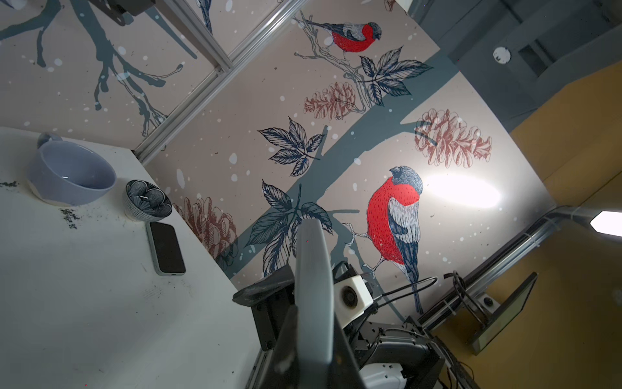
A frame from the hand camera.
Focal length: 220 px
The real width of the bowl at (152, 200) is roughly 113 millimeters.
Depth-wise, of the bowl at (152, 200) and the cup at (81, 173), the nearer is the cup.
